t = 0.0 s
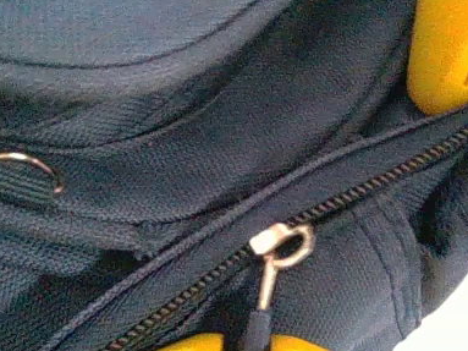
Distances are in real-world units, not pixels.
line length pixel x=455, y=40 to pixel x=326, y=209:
3.9 cm
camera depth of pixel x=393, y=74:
10.4 cm
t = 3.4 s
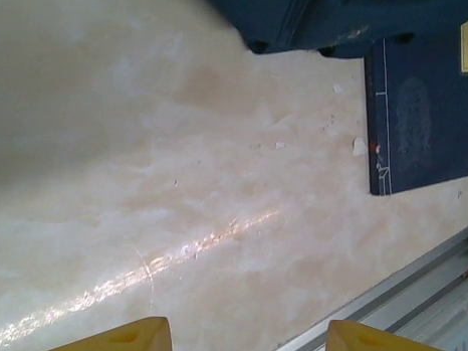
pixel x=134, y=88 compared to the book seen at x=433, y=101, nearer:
pixel x=134, y=88
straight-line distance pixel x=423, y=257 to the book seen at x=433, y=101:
11.9 cm
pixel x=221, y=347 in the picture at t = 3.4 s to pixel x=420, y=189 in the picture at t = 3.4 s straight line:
18.5 cm
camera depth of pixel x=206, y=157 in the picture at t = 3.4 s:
21.1 cm
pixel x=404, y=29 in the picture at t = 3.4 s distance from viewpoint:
20.0 cm
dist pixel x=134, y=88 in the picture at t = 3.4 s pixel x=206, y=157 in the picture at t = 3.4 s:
5.0 cm
